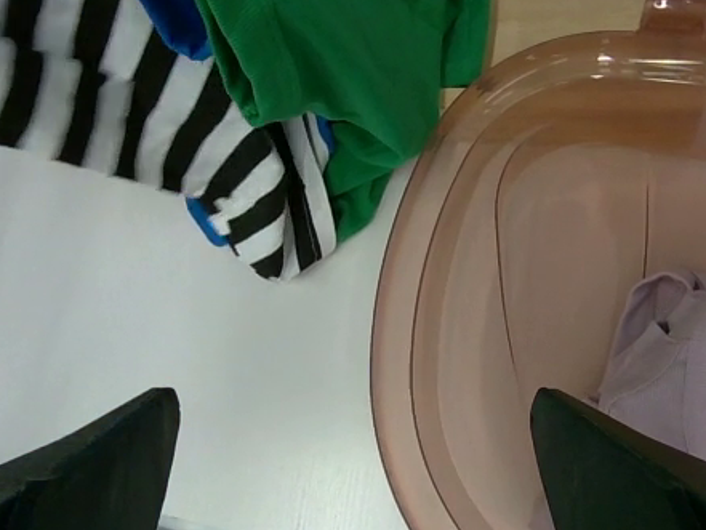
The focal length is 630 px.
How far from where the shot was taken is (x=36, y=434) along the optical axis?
55.3 cm

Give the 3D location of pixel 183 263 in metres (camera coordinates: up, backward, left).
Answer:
(0.001, -0.548, 0.147)

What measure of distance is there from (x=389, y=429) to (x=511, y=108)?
20.7 cm

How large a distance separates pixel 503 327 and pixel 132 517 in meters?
0.329

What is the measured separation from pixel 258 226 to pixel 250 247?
0.068 ft

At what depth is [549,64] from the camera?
37.7 centimetres

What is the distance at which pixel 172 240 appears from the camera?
1.831 ft

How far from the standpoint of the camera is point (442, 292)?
39.2cm

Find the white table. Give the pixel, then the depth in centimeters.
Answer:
(34,297), 59.7 centimeters

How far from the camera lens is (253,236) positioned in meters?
0.470

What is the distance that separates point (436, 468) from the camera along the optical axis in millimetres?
347

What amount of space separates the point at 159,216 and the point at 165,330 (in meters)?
0.106

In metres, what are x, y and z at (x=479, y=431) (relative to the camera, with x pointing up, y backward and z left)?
(-0.106, -0.392, -0.081)

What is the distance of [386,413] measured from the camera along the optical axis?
33.9cm

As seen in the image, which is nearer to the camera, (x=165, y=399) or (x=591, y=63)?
(x=165, y=399)

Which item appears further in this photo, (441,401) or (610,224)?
(610,224)

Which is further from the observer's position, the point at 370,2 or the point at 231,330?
the point at 231,330

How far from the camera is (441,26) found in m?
0.430
